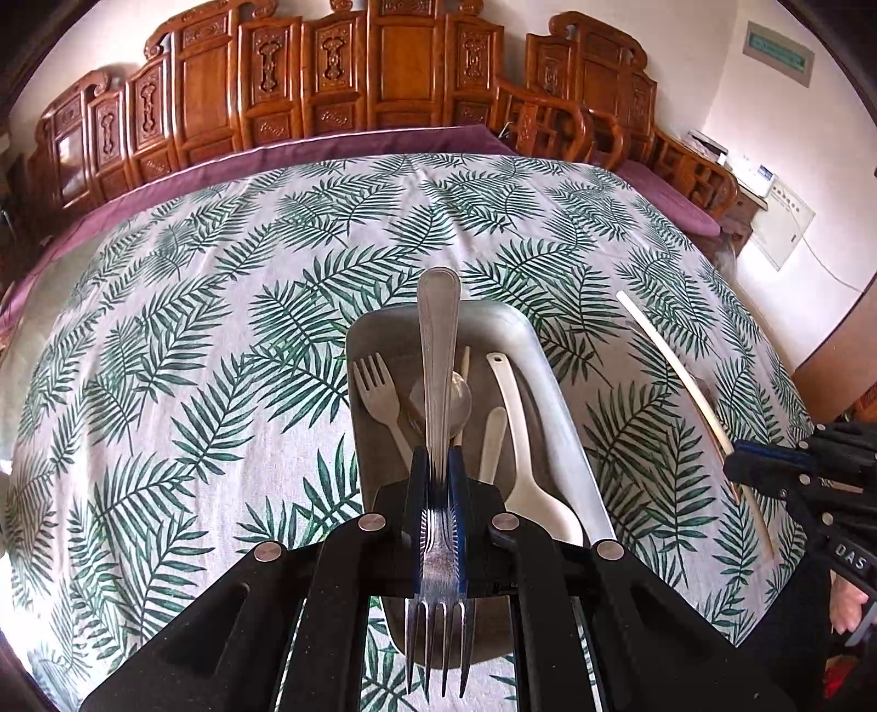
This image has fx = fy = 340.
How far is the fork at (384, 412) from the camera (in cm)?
22.5
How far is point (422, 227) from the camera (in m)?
0.369
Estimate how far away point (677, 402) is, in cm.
26.5
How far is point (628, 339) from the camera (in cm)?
30.3
